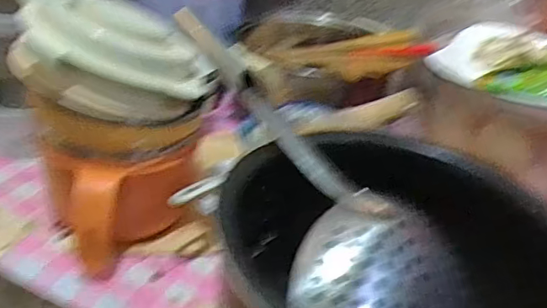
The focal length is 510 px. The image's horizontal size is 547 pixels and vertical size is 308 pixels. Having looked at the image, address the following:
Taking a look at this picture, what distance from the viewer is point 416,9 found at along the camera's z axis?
2.553ft

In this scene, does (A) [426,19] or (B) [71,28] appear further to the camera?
(A) [426,19]

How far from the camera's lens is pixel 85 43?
1.113 ft

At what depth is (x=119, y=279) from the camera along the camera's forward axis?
0.405 meters

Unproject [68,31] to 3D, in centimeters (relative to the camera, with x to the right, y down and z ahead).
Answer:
(-14.0, -8.3, 34.1)

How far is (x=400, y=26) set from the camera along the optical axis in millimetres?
787

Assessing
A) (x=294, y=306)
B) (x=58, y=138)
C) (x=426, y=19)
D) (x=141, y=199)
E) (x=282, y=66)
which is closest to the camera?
(x=294, y=306)

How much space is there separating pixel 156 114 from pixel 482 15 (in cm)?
44.3

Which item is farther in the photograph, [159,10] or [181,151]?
[159,10]

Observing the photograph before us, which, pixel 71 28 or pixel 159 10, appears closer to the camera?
pixel 71 28

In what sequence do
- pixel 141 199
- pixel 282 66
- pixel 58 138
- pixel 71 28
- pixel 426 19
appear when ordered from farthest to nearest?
pixel 426 19, pixel 282 66, pixel 141 199, pixel 58 138, pixel 71 28

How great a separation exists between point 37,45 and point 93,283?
7.34 inches

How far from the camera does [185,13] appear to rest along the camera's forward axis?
430mm

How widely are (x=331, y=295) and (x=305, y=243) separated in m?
0.034

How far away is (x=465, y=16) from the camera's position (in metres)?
0.649

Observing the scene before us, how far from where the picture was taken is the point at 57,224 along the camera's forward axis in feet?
1.431

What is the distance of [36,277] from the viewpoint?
1.283 ft

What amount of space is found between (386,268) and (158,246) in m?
0.221

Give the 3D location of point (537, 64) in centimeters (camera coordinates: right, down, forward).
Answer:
(24.8, -8.4, 49.5)

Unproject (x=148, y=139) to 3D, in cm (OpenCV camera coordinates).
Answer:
(-9.6, -1.1, 38.4)

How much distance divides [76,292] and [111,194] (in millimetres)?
85

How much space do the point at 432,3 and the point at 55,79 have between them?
59.4cm

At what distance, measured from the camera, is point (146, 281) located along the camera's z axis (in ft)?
1.353
